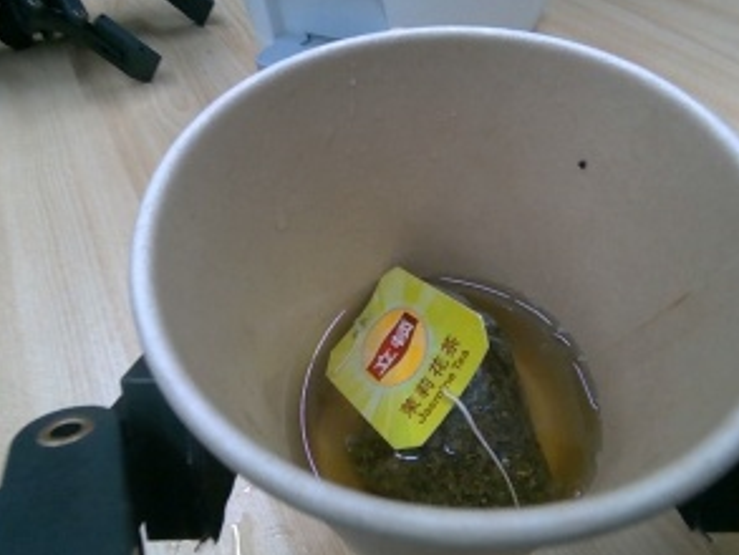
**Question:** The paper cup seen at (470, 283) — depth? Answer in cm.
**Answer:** roughly 15 centimetres

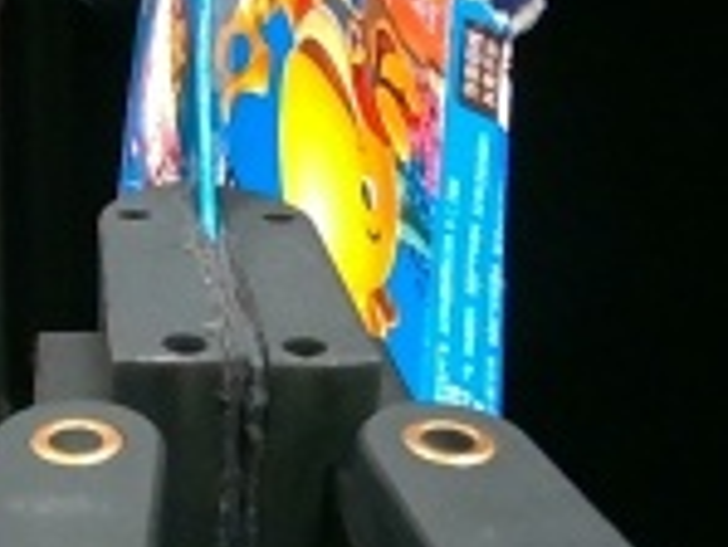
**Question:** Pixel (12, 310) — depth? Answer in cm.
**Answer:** roughly 159 centimetres

